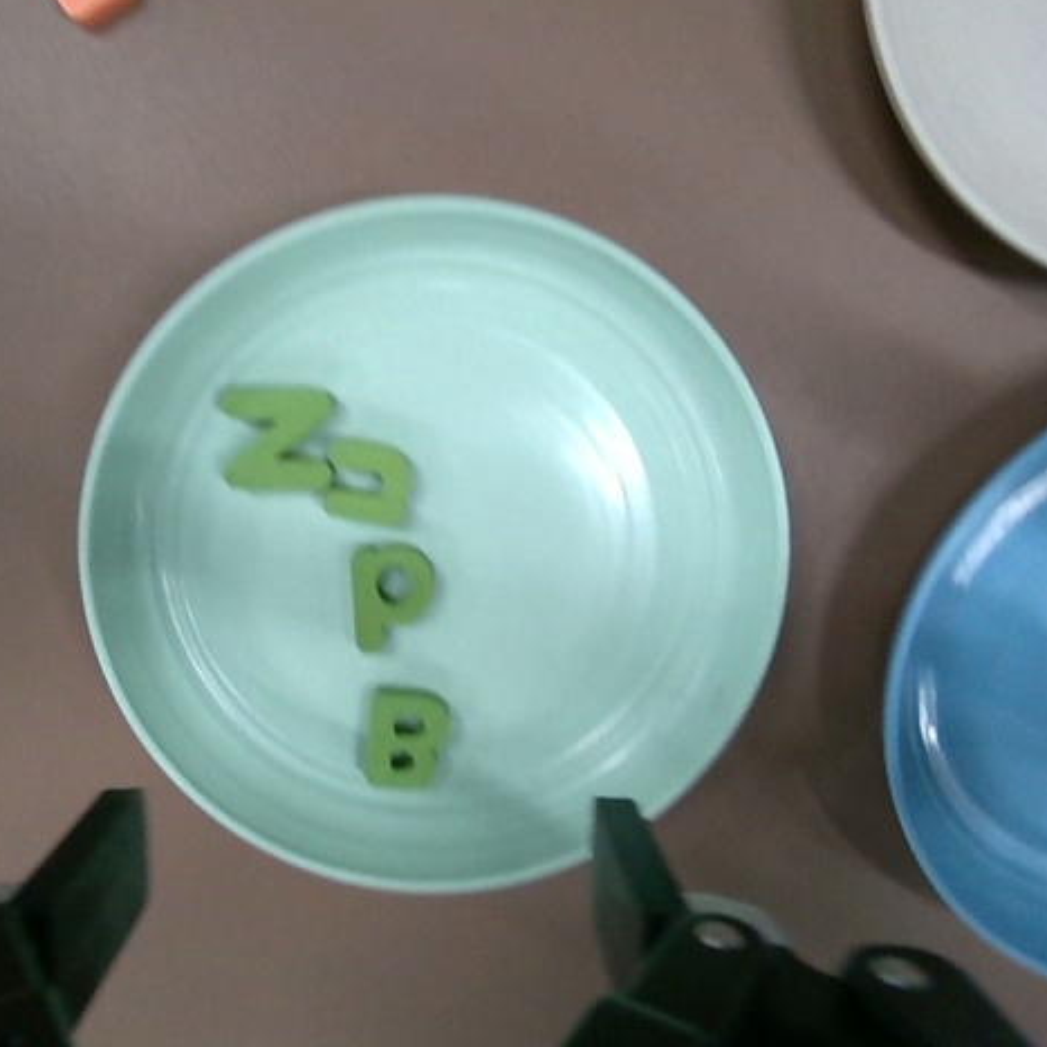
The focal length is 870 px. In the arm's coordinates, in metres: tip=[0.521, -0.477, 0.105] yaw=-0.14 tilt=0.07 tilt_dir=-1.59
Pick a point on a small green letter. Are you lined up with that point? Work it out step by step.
Small green letter: at (409, 727)
Where the gripper would land: (387, 668)
Offset right in the picture ≈ 0.007 m
Offset up in the picture ≈ -0.018 m
Picture right, in the arm's axes = (cos(yaw), sin(yaw)) = (cos(-0.14), sin(-0.14)) = (0.990, -0.140)
Picture up, in the arm's axes = (-sin(yaw), cos(yaw)) = (0.140, 0.990)
Move = offset right * picture right + offset up * picture up = 0.007 * (0.990, -0.140) + (-0.018) * (0.140, 0.990) = (0.004, -0.019) m
Goal = tip + move = (0.521, -0.477) + (0.004, -0.019) = (0.525, -0.496) m
Length of the move = sqrt(0.004^2 + (-0.019)^2) = 0.019 m
Lined up (within 0.02 m)? 0.019 < 0.02, so yes
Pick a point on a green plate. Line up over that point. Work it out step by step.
Green plate: at (599, 521)
Where the gripper would land: (387, 668)
Offset right in the picture ≈ 0.064 m
Offset up in the picture ≈ 0.044 m
Picture right, in the arm's axes = (cos(yaw), sin(yaw)) = (cos(-0.14), sin(-0.14)) = (0.990, -0.140)
Picture up, in the arm's axes = (-sin(yaw), cos(yaw)) = (0.140, 0.990)
Move = offset right * picture right + offset up * picture up = 0.064 * (0.990, -0.140) + 0.044 * (0.140, 0.990) = (0.070, 0.035) m
Goal = tip + move = (0.521, -0.477) + (0.070, 0.035) = (0.591, -0.442) m
Length of the move = sqrt(0.070^2 + 0.035^2) = 0.078 m
Lined up already (within 0.02 m)? 0.078 >= 0.02, so no
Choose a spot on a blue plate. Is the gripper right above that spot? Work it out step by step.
Blue plate: at (1012, 664)
Where the gripper would land: (387, 668)
Offset right in the picture ≈ 0.191 m
Offset up in the picture ≈ -0.003 m
Picture right, in the arm's axes = (cos(yaw), sin(yaw)) = (cos(-0.14), sin(-0.14)) = (0.990, -0.140)
Picture up, in the arm's axes = (-sin(yaw), cos(yaw)) = (0.140, 0.990)
Move = offset right * picture right + offset up * picture up = 0.191 * (0.990, -0.140) + (-0.003) * (0.140, 0.990) = (0.189, -0.030) m
Goal = tip + move = (0.521, -0.477) + (0.189, -0.030) = (0.710, -0.507) m
Length of the move = sqrt(0.189^2 + (-0.030)^2) = 0.191 m
Lined up (within 0.02 m)? 0.191 >= 0.02, so no
